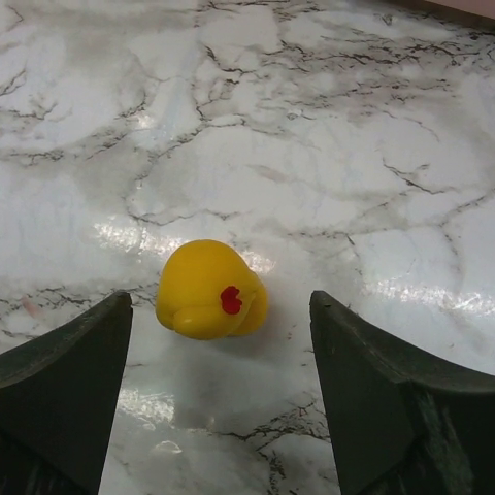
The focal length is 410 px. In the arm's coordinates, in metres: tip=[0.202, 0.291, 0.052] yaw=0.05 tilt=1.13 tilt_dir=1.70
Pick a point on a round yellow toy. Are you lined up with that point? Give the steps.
Round yellow toy: at (210, 298)
Spot straight below the gripper: (219, 303)
Error right in the picture ≈ 0.000 m
Error up in the picture ≈ 0.000 m
Picture right, in the arm's axes = (cos(yaw), sin(yaw)) = (cos(0.05), sin(0.05)) = (0.999, 0.050)
Picture up, in the arm's axes = (-sin(yaw), cos(yaw)) = (-0.050, 0.999)
Move = error right · picture right + error up · picture up = 0.000 · (0.999, 0.050) + 0.000 · (-0.050, 0.999) = (0.000, 0.000) m
New position = tip + move = (0.202, 0.291) + (0.000, 0.000) = (0.202, 0.291) m
Length of the move = √(0.000² + 0.000²) = 0.000 m
Lined up (within 0.02 m)? 0.000 < 0.02, so yes
